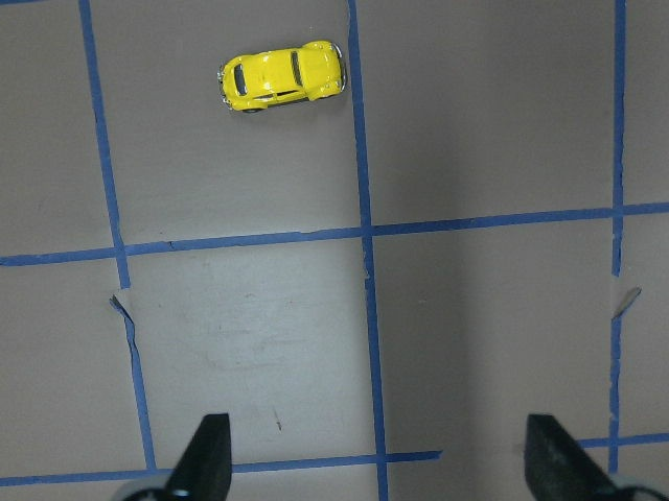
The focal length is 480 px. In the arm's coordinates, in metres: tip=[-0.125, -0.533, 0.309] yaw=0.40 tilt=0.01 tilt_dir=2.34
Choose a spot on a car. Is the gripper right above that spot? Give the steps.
Car: at (256, 82)
Where the gripper would land: (353, 275)
Offset right in the image ≈ -0.081 m
Offset up in the image ≈ 0.176 m
Image right, in the arm's axes = (cos(yaw), sin(yaw)) = (cos(0.40), sin(0.40)) = (0.921, 0.389)
Image up, in the arm's axes = (-sin(yaw), cos(yaw)) = (-0.389, 0.921)
Move = offset right × image right + offset up × image up = -0.081 × (0.921, 0.389) + 0.176 × (-0.389, 0.921) = (-0.143, 0.131) m
Goal = tip + move = (-0.125, -0.533) + (-0.143, 0.131) = (-0.268, -0.402) m
Length of the move = √((-0.143)² + 0.131²) = 0.194 m
Lined up (within 0.02 m)? 0.194 ≥ 0.02, so no
